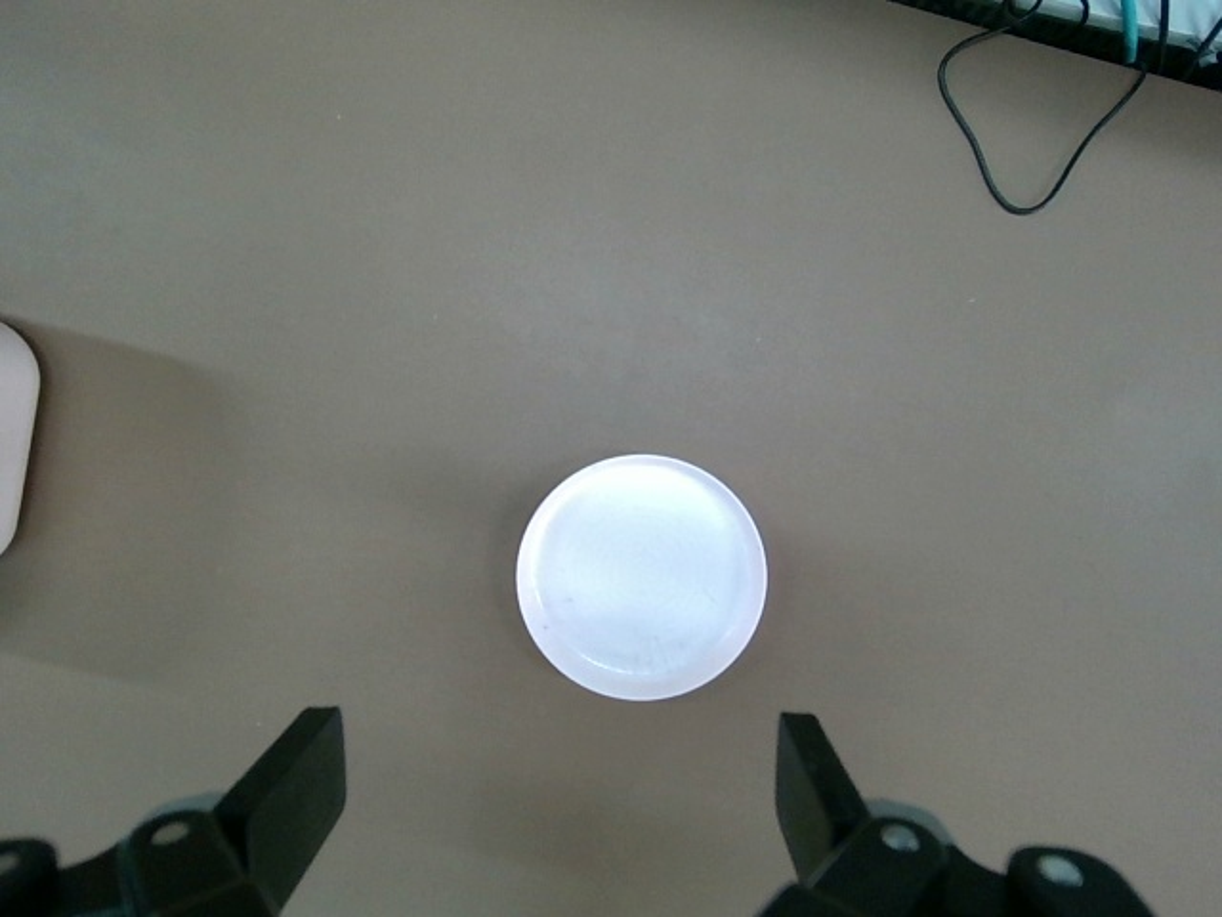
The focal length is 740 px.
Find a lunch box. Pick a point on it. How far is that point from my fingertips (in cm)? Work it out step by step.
Where the fingertips would meet: at (567, 730), depth ≈ 16.4 cm
Lunch box: at (12, 436), depth ≈ 53.6 cm
Ahead = object depth − fingertip depth = 53.6 − 16.4 = 37.2 cm
Right of the fingertips ≈ -43.1 cm
Down from the fingertips ≈ -7.8 cm
Distance = √(ahead² + right² + down²) = √(37.2² + (-43.1)² + (-7.8)²) = 57.5 cm
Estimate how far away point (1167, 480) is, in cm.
54.9
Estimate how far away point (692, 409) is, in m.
0.552
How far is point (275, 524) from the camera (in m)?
0.565
